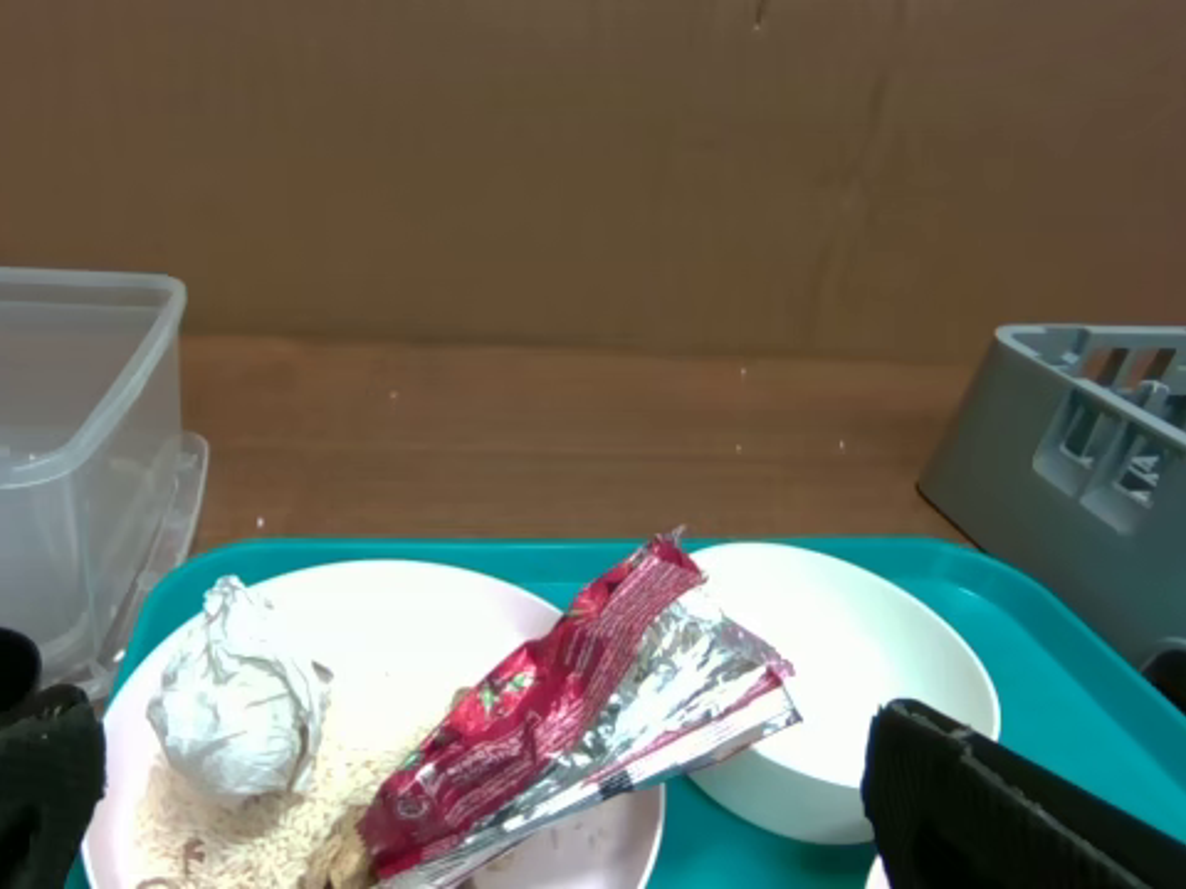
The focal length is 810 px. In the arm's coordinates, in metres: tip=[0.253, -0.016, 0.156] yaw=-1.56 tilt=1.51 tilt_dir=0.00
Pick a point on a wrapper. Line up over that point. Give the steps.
Wrapper: at (586, 690)
Spot straight below the gripper: below the image
Error right in the image: about 0.037 m
Error up in the image: about 0.097 m
Image right, in the arm's axes = (cos(yaw), sin(yaw)) = (cos(-1.56), sin(-1.56)) = (0.011, -1.000)
Image up, in the arm's axes = (-sin(yaw), cos(yaw)) = (1.000, 0.011)
Move = error right * image right + error up * image up = 0.037 * (0.011, -1.000) + 0.097 * (1.000, 0.011) = (0.097, -0.036) m
Goal = tip + move = (0.253, -0.016) + (0.097, -0.036) = (0.350, -0.052) m
Length of the move = sqrt(0.097^2 + (-0.036)^2) = 0.103 m
Lined up before moving (within 0.02 m)? 0.103 >= 0.02, so no
